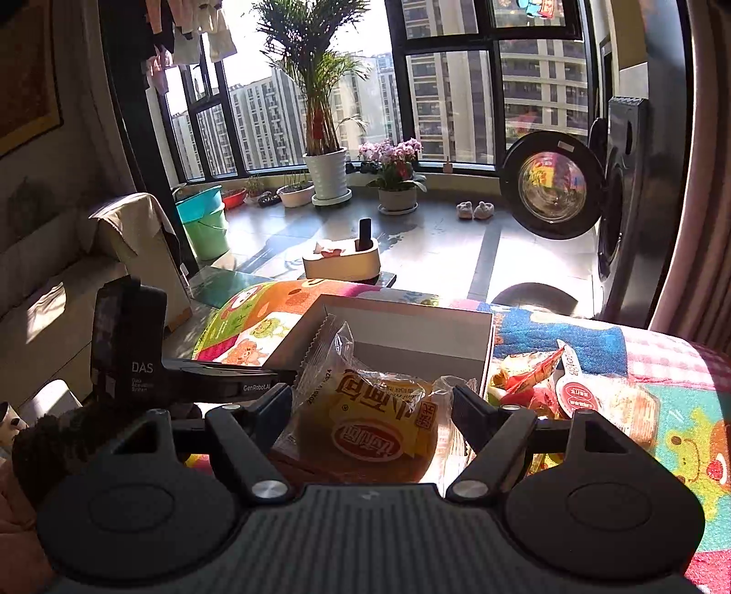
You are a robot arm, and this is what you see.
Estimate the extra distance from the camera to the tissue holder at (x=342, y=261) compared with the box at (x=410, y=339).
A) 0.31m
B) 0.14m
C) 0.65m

C)

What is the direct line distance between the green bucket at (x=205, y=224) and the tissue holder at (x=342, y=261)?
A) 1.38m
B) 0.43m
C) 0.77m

A)

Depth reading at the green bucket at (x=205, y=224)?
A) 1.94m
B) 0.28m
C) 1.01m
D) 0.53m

A)

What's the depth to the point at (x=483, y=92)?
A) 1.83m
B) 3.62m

A)

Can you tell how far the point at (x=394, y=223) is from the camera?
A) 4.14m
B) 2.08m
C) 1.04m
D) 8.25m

B)

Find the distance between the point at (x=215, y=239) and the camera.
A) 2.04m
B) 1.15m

A)

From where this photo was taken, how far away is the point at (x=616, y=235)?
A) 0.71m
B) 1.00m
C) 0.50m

B)

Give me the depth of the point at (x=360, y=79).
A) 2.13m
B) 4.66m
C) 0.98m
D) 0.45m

A)

